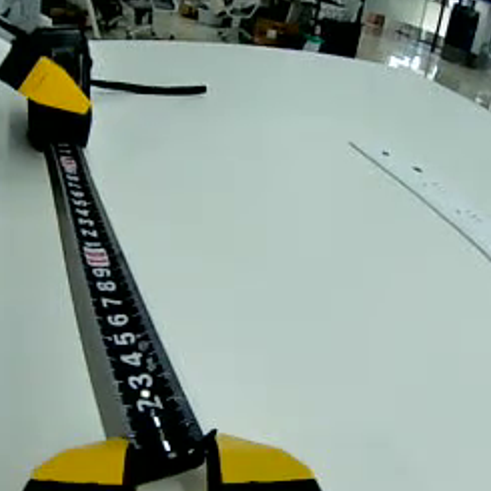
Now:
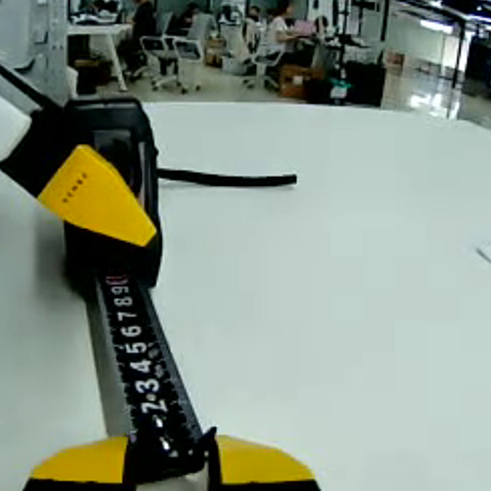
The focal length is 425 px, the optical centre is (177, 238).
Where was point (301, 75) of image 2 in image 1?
[275, 29]
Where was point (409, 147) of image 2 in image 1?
[329, 80]
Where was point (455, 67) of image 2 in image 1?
[436, 32]
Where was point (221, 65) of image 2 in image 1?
[197, 16]
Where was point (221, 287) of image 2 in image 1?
[127, 146]
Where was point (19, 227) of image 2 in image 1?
out of view
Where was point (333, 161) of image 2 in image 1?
[248, 84]
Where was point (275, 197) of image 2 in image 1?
[187, 102]
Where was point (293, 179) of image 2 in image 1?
[204, 90]
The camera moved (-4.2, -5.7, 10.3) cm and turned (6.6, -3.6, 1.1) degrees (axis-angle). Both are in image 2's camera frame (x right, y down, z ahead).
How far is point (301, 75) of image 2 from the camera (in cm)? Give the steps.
Match in image 1: (275, 29)
Lens distortion: too large to triangulate
Depth by eye: about 434.0 cm
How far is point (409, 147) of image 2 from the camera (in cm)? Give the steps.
Match in image 1: (329, 80)
Lens distortion: too large to triangulate
Depth by eye: about 48.8 cm
